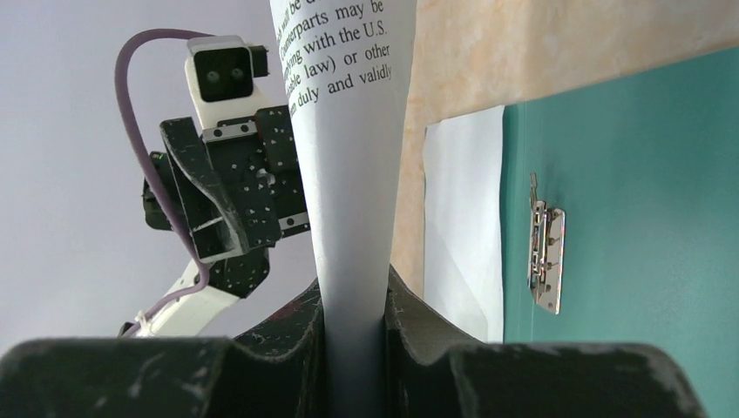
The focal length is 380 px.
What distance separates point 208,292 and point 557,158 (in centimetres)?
37.6

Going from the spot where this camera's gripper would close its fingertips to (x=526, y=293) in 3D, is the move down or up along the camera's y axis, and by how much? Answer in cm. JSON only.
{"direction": "down", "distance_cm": 6.4}

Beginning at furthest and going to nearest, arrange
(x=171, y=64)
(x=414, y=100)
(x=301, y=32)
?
(x=171, y=64) > (x=414, y=100) > (x=301, y=32)

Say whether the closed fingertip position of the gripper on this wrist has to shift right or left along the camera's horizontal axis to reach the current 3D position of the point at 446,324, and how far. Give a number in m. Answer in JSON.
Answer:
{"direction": "right", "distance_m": 0.021}

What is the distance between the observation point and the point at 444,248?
1.814ft

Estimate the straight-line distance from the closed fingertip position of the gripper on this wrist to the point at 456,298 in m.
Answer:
0.408

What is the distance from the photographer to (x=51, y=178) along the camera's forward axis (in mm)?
683

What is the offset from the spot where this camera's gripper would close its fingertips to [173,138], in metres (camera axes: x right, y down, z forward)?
(-0.126, -0.069, 0.100)

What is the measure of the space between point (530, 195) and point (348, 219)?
1.113ft

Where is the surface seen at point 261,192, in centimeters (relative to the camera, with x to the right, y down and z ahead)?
(-8.0, -1.5, 28.0)

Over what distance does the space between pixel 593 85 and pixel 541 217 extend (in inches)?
4.88

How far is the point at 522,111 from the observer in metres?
0.386

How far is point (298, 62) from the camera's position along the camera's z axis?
78mm

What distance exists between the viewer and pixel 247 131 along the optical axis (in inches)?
11.42

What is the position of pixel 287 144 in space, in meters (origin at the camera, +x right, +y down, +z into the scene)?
(-0.064, -0.052, 0.292)

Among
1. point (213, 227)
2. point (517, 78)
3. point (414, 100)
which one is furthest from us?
point (414, 100)

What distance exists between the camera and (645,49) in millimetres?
265

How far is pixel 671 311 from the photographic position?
253 millimetres

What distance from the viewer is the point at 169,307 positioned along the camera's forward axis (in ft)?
1.404

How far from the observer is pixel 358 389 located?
0.086 metres

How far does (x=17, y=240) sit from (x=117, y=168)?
217 mm

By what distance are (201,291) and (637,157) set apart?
41.8cm

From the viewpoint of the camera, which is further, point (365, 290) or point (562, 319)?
point (562, 319)

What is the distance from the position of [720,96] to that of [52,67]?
0.895 metres

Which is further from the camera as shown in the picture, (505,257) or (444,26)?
(444,26)

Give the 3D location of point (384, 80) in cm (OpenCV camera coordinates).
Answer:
(0.3, -2.7, 7.8)

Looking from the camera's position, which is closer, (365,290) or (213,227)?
(365,290)
